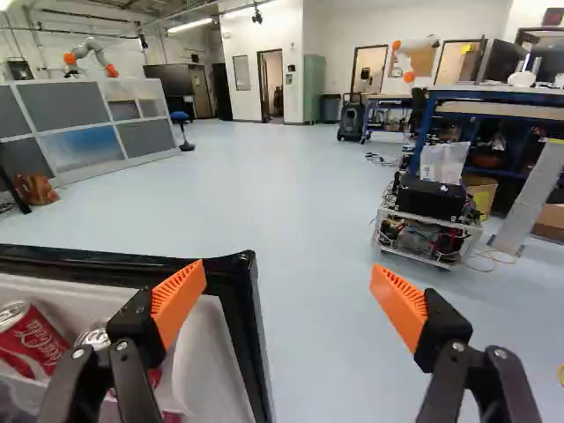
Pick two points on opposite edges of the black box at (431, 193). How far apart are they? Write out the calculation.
Physical size ≈ 21.1 cm
Edges: (427, 216), (434, 181)
Size in the image = √((434 − 427)² + (216 − 181)²) = 36 px
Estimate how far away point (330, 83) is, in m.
7.21
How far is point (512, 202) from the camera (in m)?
1.83
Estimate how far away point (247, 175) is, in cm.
294.8
